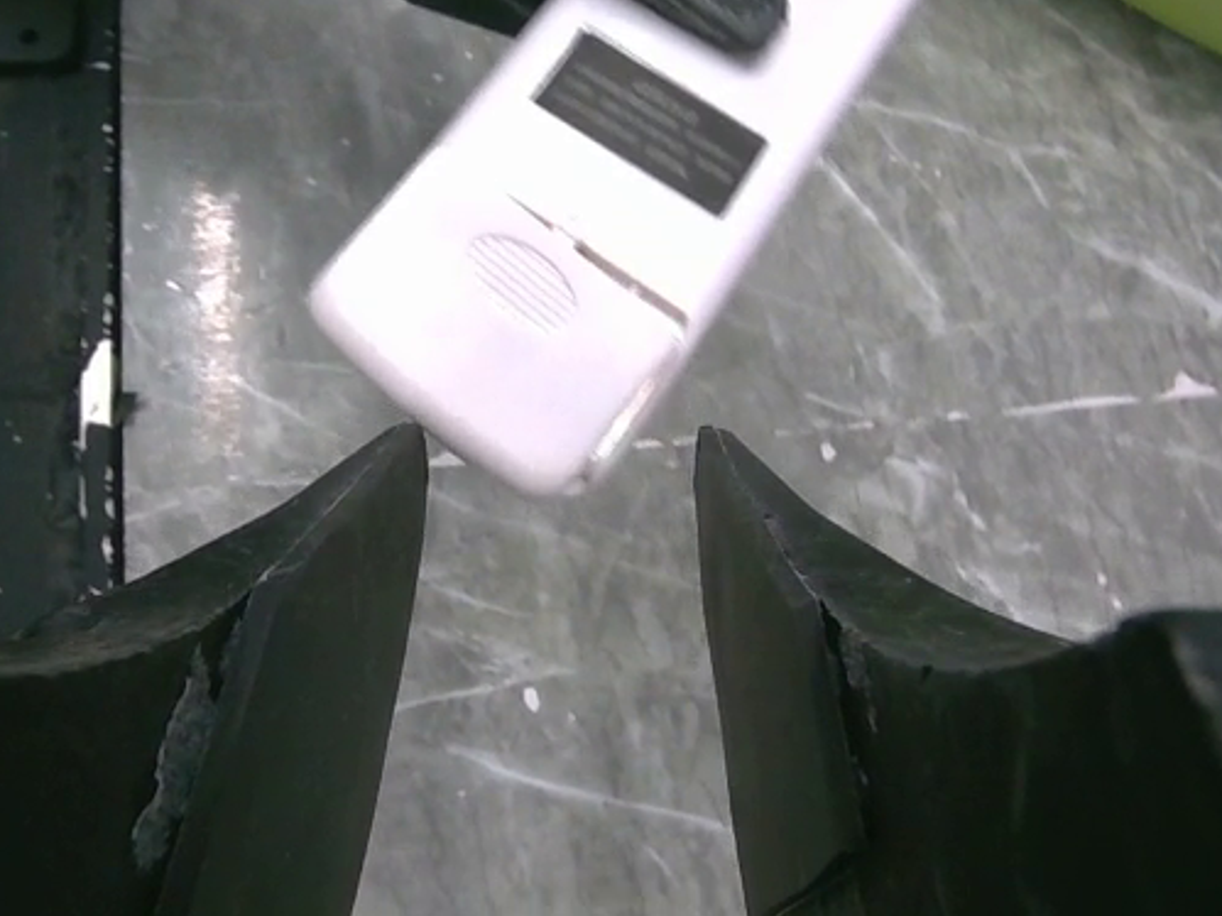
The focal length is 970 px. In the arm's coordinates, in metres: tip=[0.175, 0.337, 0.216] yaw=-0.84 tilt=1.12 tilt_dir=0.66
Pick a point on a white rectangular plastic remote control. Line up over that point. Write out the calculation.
White rectangular plastic remote control: pixel (532, 287)
Spot straight below the gripper: (556, 452)
Gap right in the picture: about -0.005 m
Gap up in the picture: about 0.025 m
Picture right, in the arm's axes = (cos(yaw), sin(yaw)) = (cos(-0.84), sin(-0.84)) = (0.667, -0.745)
Picture up, in the arm's axes = (-sin(yaw), cos(yaw)) = (0.745, 0.667)
Move = gap right * picture right + gap up * picture up = -0.005 * (0.667, -0.745) + 0.025 * (0.745, 0.667) = (0.015, 0.020) m
New position = tip + move = (0.175, 0.337) + (0.015, 0.020) = (0.190, 0.357) m
Length of the move = sqrt(0.015^2 + 0.020^2) = 0.025 m
Lined up before moving (within 0.02 m)? 0.025 >= 0.02, so no
